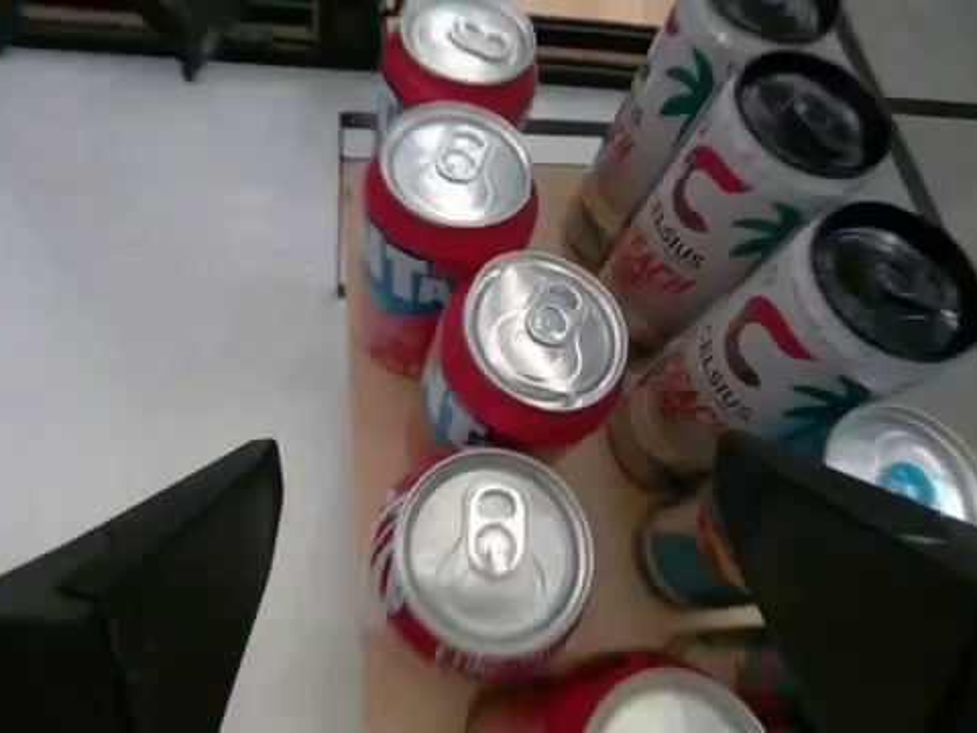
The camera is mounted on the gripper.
> For a student exercise: find the displacement, in the gripper frame, from the fingertips to the red can seen at (660, 701). In centimetres, please. Round it. Say it as you would aloud.
Five centimetres right, then eight centimetres down, then three centimetres forward.
